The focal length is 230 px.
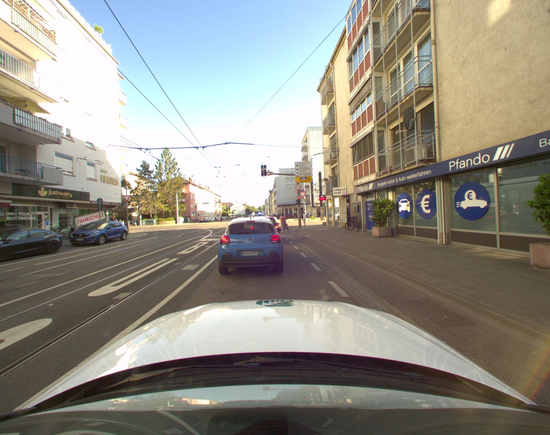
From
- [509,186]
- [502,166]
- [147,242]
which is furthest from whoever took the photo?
[147,242]

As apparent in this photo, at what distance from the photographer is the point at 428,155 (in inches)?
338

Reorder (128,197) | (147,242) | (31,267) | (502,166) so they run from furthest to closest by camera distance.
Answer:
1. (128,197)
2. (147,242)
3. (31,267)
4. (502,166)

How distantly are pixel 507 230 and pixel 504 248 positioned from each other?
49 cm

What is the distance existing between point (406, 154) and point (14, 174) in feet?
74.6

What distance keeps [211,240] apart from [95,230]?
25.8 feet

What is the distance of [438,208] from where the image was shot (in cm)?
841

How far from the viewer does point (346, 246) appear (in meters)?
9.24

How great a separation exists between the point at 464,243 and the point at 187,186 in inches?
2780

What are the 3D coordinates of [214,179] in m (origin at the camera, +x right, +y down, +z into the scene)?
(-13.60, -8.30, 50.60)

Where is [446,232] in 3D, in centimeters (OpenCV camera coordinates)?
(611, 51, 826)

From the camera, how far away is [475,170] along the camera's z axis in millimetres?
7061

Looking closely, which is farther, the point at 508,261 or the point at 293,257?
the point at 293,257

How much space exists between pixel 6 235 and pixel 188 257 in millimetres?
9749

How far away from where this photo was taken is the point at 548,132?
191 inches

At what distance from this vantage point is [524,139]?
528 centimetres

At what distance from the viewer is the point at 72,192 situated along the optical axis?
58.2ft

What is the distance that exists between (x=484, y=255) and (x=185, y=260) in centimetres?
908

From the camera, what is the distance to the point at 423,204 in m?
9.49

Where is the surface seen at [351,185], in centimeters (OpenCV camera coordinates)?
(551, -228, 1646)

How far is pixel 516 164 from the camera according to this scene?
7166 mm

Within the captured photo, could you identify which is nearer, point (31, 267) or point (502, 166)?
point (502, 166)

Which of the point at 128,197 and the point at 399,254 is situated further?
the point at 128,197
